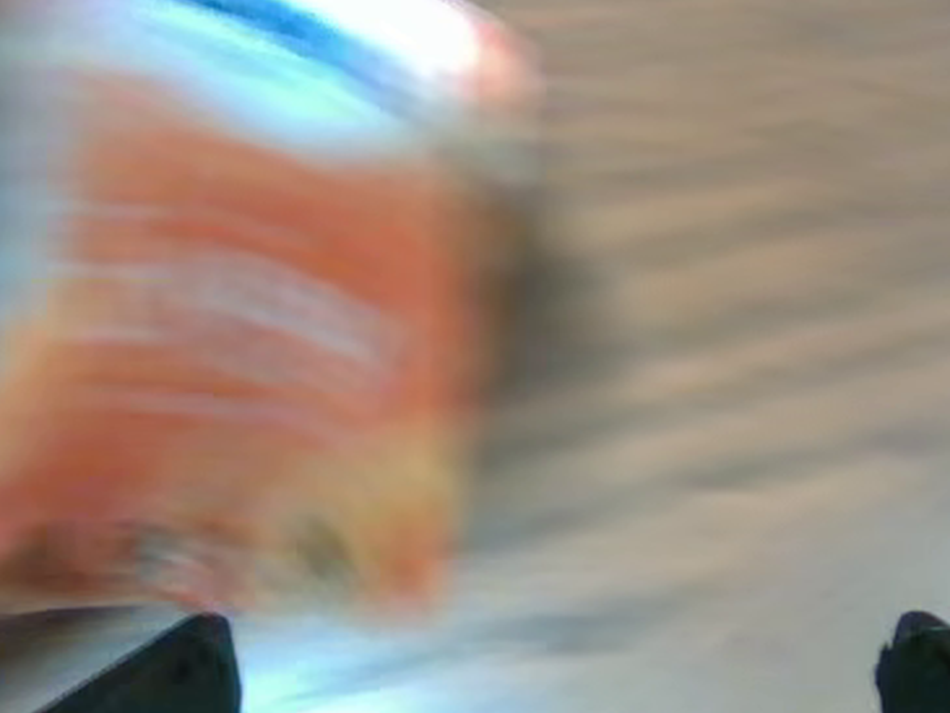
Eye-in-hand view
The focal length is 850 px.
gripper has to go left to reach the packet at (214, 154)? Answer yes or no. yes
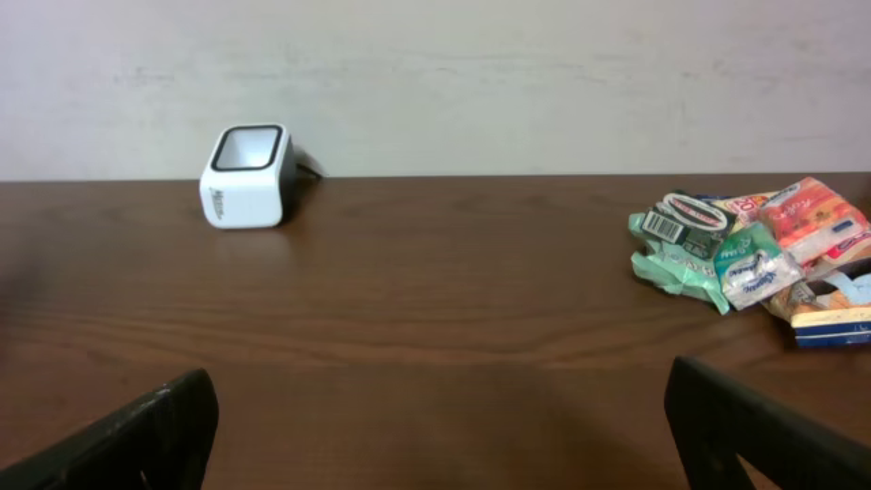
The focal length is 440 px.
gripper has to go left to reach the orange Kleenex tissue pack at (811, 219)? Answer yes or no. no
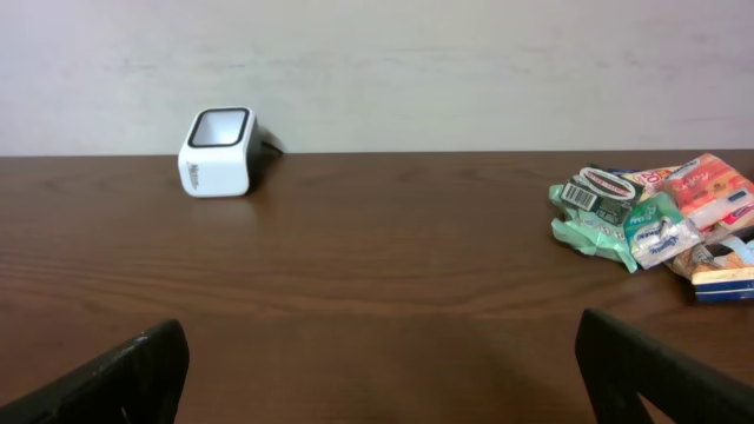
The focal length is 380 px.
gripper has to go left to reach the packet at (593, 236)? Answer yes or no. no
